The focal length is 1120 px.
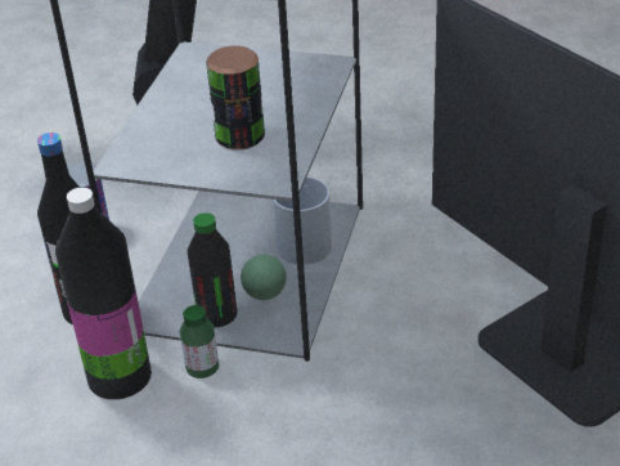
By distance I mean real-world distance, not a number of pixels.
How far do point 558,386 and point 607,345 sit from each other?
10.8 centimetres

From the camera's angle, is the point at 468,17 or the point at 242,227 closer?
the point at 468,17

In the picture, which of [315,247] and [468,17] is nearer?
[468,17]

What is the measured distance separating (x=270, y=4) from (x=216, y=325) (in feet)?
3.254

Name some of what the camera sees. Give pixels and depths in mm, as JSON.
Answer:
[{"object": "ball", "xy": [263, 277], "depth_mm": 1596}, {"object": "mug", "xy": [310, 223], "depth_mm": 1650}, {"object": "bottle", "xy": [211, 272], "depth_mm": 1535}]

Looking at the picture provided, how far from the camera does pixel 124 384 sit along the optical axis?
58.81 inches

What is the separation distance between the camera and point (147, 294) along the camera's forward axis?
1.663 meters

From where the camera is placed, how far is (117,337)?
1.442 metres

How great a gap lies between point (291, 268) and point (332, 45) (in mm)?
685

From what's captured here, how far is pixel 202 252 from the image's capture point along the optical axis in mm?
1522

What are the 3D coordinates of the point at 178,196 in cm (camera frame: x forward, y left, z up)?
(185.9, 21.9, 6.1)

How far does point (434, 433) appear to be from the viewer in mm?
1435

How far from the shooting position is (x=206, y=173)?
1.426 m

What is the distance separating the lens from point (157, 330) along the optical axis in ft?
5.256

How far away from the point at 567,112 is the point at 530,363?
0.368m

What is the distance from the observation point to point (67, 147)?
198.7 centimetres

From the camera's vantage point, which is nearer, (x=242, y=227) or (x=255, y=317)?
(x=255, y=317)

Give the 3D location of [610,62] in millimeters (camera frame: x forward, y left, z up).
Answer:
(2125, -572, 325)
